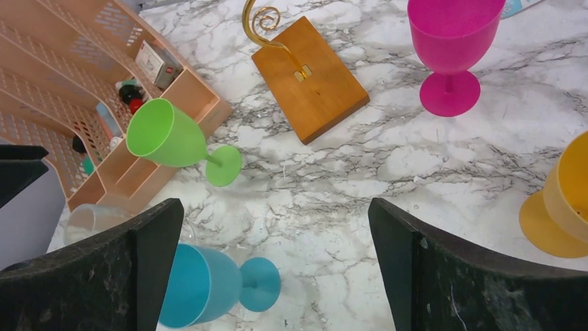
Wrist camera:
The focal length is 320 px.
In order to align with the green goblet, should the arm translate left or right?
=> Left.
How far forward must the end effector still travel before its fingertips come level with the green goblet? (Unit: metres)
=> 0.196 m.
